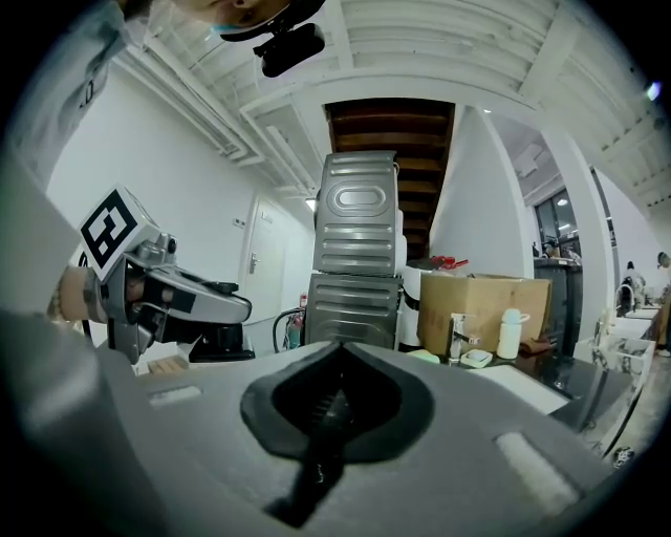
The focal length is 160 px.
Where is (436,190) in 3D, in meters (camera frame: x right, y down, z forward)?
(1.209, -0.912, 1.665)

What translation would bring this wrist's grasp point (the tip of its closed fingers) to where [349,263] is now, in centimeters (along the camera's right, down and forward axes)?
(7.0, -5.6, 78.0)

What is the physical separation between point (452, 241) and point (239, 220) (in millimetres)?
2790

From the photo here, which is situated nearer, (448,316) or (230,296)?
(230,296)

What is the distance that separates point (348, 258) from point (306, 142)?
186.9cm

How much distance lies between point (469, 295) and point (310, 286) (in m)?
0.786

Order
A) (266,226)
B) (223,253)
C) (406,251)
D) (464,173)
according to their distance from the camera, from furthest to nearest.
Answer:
(266,226), (223,253), (464,173), (406,251)

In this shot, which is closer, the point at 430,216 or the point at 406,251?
the point at 406,251

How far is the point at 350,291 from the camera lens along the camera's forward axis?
2.856 feet

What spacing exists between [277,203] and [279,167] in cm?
83.4

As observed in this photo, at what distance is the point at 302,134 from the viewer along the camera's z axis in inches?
64.24

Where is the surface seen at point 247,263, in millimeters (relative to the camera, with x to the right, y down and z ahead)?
(-1370, -7, 2203)

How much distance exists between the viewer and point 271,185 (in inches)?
100.45

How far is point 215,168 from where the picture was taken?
147.9 cm

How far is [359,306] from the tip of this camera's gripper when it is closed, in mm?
778

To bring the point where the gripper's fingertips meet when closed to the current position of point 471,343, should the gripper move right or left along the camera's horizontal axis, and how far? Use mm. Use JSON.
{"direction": "right", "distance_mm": 404}

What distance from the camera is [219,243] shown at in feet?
5.633

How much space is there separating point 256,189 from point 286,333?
86.05 inches

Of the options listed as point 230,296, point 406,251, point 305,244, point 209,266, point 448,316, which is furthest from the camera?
point 305,244

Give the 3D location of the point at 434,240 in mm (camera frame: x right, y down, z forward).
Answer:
(1456, -358, 2174)

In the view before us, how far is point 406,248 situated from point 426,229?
161.5 centimetres

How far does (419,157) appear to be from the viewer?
1.521m

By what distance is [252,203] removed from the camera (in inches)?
86.40

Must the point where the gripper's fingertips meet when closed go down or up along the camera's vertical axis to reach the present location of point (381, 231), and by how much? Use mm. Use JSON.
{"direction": "up", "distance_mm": 241}

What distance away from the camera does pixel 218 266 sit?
67.80 inches

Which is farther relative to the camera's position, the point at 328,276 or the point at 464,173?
the point at 464,173

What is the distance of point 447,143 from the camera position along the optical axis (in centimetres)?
121.9
